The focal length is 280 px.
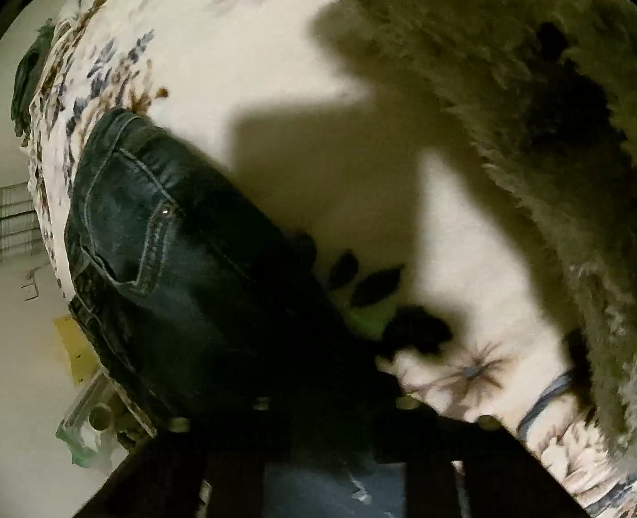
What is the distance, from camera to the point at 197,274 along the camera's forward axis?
122 mm

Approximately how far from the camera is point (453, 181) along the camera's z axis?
0.321ft

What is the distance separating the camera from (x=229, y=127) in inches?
4.93

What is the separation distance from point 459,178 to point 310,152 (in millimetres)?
63

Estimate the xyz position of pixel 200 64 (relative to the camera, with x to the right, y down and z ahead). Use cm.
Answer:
(-7.3, -12.0, 12.5)

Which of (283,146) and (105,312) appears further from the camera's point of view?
(105,312)

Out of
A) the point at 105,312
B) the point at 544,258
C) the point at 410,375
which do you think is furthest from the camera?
the point at 105,312

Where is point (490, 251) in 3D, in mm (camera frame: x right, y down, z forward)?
(70, -4, 97)

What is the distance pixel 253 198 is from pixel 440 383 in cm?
12.6

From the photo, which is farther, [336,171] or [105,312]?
[105,312]

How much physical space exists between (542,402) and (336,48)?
0.208 metres

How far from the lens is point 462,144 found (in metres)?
0.093

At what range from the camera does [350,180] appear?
0.363ft

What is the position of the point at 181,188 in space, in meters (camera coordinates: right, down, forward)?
(-0.065, -0.034, 0.116)

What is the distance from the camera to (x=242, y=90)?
0.120 metres

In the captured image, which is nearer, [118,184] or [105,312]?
[118,184]

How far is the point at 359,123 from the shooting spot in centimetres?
10.5

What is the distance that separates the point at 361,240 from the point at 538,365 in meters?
0.108

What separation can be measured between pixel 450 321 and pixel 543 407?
0.270ft

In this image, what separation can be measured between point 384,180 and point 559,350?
0.119 metres

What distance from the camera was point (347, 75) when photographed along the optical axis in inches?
4.06

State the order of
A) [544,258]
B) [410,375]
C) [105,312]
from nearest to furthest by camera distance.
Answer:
[544,258], [410,375], [105,312]

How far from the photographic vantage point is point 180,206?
11.6 centimetres
